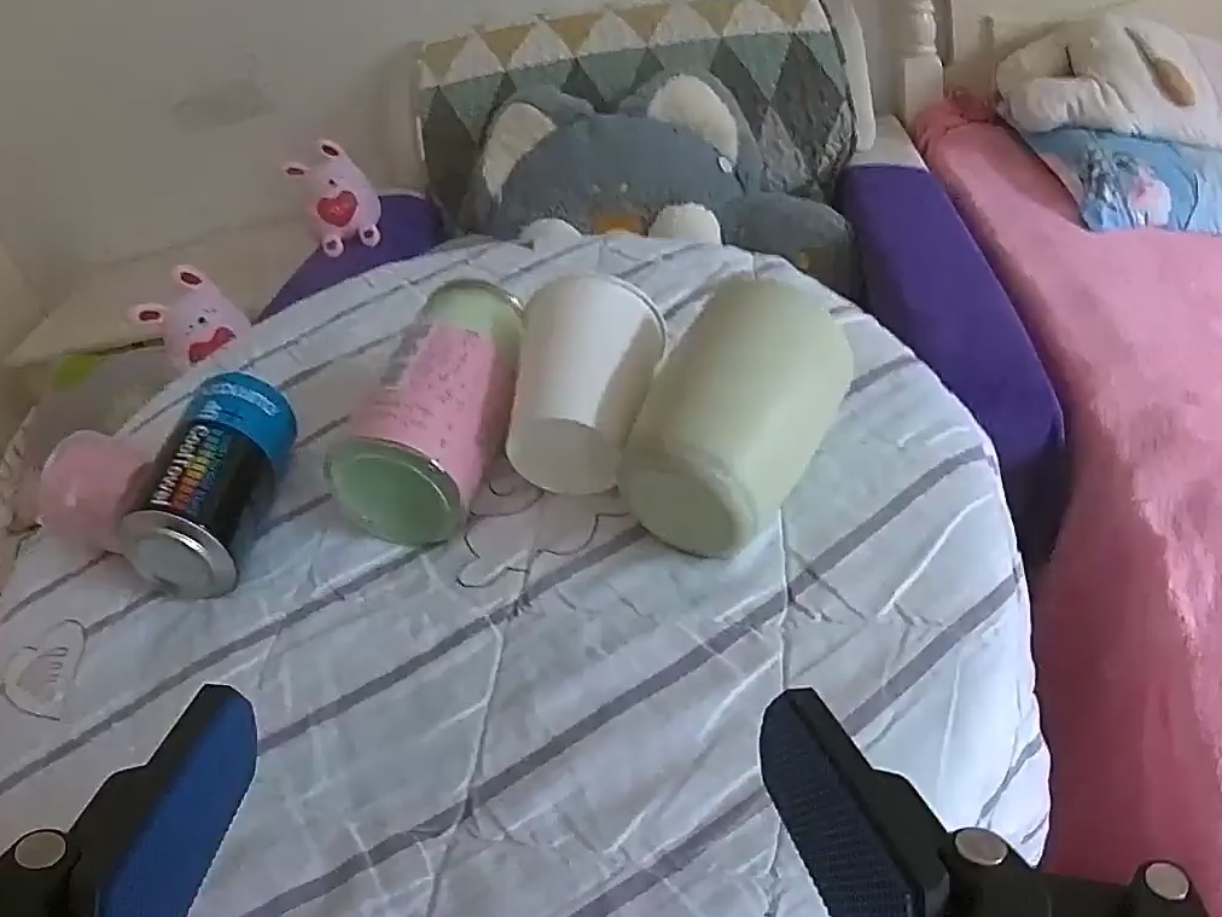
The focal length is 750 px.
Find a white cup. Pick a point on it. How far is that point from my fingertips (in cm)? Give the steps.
Where the fingertips would meet: at (509, 707), depth ≈ 12.9 cm
White cup: at (581, 387), depth ≈ 31.1 cm
Ahead = object depth - fingertip depth = 31.1 - 12.9 = 18.2 cm
Right of the fingertips ≈ 3.2 cm
Down from the fingertips ≈ -8.5 cm
Total distance = √(ahead² + right² + down²) = √(18.2² + 3.2² + (-8.5)²) = 20.3 cm
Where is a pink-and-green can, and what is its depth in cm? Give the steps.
Position in the image: (428, 430)
Opposite edges: (385, 377), (494, 453)
Span in pixels = √((494 - 385)² + (453 - 377)²) = 133 px
Actual span ≈ 6.0 cm
Depth = focal length × actual span / span in pixels = 750 × 6.0 / 133 = 33.8 cm
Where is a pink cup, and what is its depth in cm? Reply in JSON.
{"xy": [91, 486], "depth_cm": 36.1}
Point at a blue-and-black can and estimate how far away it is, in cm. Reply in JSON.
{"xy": [209, 486], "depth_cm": 33.4}
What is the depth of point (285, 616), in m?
0.329
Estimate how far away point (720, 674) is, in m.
0.255
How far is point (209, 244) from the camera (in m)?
1.559
